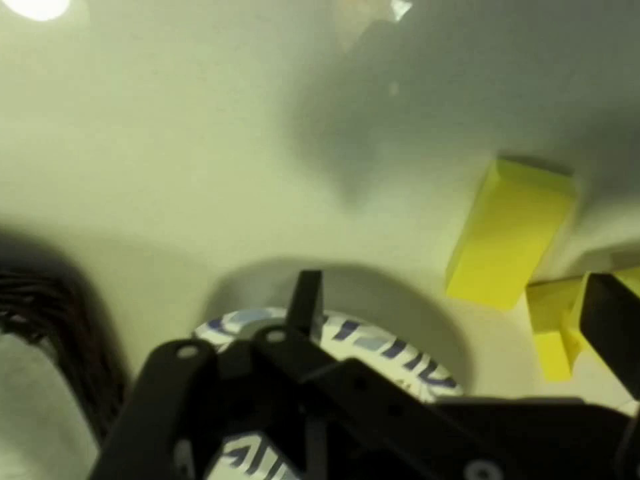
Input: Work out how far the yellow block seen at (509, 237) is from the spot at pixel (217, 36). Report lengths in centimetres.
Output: 12.7 cm
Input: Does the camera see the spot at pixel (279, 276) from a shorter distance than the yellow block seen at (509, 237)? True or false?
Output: False
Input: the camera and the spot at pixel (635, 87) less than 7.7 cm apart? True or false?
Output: False
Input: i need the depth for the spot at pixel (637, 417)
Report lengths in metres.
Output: 0.077 m
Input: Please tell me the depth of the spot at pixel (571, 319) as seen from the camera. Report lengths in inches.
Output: 7.2 in
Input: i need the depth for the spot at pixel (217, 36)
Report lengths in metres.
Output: 0.173 m
